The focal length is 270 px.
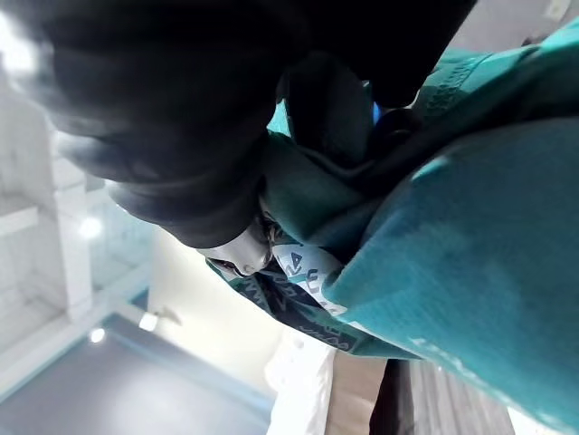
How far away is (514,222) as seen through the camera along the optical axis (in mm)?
47

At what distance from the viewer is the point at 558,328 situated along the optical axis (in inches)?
1.65

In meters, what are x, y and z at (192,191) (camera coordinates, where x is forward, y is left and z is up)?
(0.061, 0.020, 0.008)

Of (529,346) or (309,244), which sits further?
(309,244)

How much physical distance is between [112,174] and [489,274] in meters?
0.072

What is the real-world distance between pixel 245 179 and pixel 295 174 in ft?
0.043

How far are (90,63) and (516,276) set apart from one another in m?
0.071

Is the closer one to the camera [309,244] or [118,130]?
[118,130]

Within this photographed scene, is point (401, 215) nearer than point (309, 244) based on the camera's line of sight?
Yes

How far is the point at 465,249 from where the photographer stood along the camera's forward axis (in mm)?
51

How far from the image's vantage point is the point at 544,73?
5.2 centimetres

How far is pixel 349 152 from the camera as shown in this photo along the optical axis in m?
0.076

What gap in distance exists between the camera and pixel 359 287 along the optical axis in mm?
72

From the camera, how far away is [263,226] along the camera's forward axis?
0.089 m

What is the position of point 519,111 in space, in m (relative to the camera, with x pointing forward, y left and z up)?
(0.056, -0.049, 0.024)

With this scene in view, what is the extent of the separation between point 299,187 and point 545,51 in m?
0.056

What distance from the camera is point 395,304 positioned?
64mm

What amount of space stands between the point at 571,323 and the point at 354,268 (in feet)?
0.128

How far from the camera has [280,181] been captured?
71 millimetres

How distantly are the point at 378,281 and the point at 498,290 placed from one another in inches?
0.95

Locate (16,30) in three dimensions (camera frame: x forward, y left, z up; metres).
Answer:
(0.035, 0.035, 0.026)
